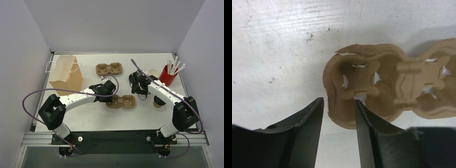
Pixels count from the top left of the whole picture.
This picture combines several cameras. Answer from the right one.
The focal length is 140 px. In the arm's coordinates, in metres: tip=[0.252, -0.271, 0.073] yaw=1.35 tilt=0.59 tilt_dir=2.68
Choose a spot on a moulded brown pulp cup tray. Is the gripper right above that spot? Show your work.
Moulded brown pulp cup tray: at (389, 87)
Where the gripper would land: (337, 97)
Error right in the image ≈ 0.071 m
Error up in the image ≈ 0.004 m
Image right, in the arm's axes = (cos(yaw), sin(yaw)) = (cos(1.35), sin(1.35)) = (0.219, 0.976)
Image up, in the arm's axes = (-sin(yaw), cos(yaw)) = (-0.976, 0.219)
Move = error right * image right + error up * image up = 0.071 * (0.219, 0.976) + 0.004 * (-0.976, 0.219) = (0.012, 0.070) m
Target = tip + move = (0.252, -0.271) + (0.012, 0.070) = (0.264, -0.201) m
Length of the move = sqrt(0.012^2 + 0.070^2) = 0.071 m
Lined up (within 0.02 m)? 0.071 >= 0.02, so no
